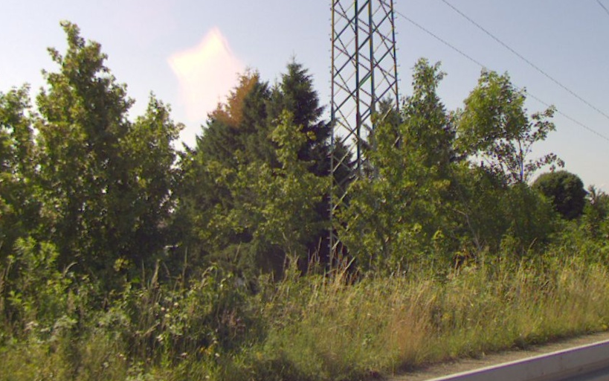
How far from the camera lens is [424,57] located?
23.8 m

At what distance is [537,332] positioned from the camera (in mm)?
10628

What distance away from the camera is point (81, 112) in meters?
8.99

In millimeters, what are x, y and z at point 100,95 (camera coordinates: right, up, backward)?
(-2671, 1190, -9539)

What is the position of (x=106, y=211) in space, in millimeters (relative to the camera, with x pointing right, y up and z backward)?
(-2511, -260, -9233)

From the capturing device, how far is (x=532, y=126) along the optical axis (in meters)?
23.9

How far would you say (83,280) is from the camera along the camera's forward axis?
7.83m

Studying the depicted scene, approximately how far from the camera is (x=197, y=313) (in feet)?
25.8

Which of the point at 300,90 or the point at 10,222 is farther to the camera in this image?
the point at 300,90

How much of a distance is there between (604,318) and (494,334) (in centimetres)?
302

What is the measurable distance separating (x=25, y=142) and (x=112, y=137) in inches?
51.7

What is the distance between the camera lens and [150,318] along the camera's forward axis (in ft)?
24.1

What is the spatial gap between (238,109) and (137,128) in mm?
45595

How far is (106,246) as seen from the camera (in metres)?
9.19

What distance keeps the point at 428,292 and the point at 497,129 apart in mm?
13932

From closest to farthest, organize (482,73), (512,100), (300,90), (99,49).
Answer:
(99,49), (512,100), (482,73), (300,90)

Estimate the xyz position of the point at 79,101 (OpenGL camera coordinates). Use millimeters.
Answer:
(-2990, 1128, -9684)

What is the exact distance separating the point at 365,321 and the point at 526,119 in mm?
16585

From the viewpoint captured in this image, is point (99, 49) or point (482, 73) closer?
point (99, 49)

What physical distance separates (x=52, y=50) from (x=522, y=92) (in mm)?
17324

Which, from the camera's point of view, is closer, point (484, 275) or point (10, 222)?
point (10, 222)

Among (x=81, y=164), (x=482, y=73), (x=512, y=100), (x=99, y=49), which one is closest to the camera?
(x=81, y=164)

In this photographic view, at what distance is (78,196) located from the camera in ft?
28.6
